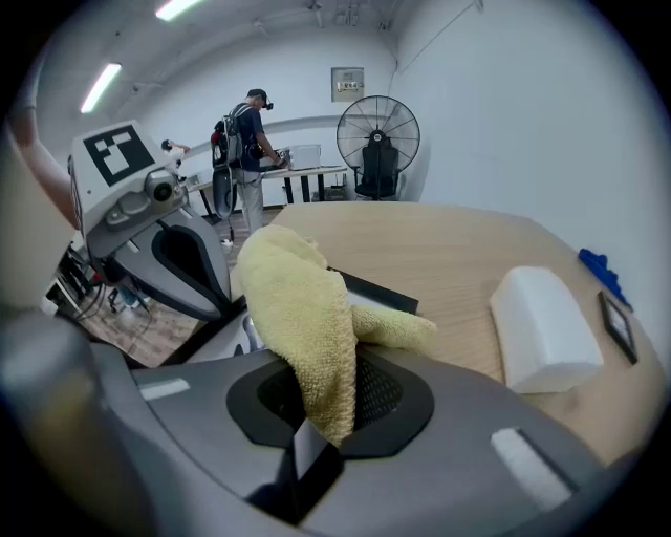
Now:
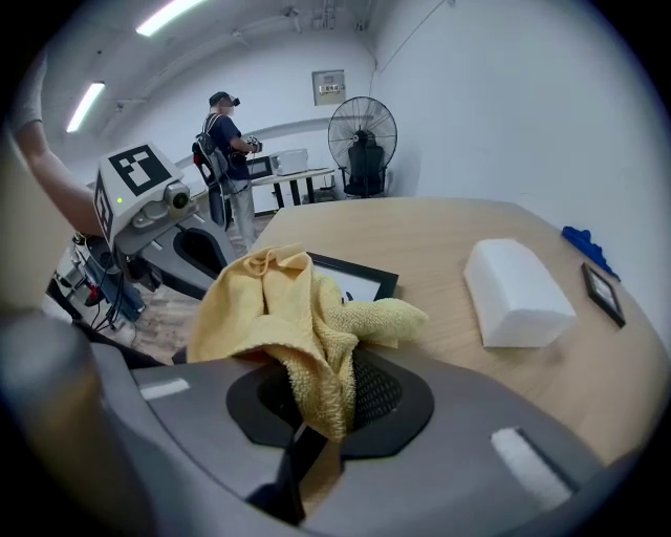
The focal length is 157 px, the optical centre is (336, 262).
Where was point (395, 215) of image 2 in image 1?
[412, 223]
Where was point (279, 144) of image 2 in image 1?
[293, 138]
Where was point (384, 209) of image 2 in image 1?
[399, 214]
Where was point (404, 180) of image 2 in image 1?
[416, 185]
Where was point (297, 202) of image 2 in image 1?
[306, 199]
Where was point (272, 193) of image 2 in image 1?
[282, 187]
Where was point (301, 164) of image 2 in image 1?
[313, 159]
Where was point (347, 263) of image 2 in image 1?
[358, 279]
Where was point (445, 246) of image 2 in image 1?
[466, 265]
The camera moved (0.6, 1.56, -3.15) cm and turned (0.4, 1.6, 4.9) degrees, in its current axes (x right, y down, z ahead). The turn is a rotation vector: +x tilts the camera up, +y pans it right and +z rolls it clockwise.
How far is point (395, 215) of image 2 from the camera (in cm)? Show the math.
In image 1: (412, 223)
Lens distortion: small
Without the rotation = (412, 223) rotated by (-0.4, -1.6, -4.9) degrees = (403, 219)
Disparity in x = 403 - 395 = 8 px, too small to triangulate
Estimated depth ≈ 34.6 cm
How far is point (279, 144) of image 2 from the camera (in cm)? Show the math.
In image 1: (293, 138)
Lens distortion: too large to triangulate
Estimated depth ≈ 201.6 cm
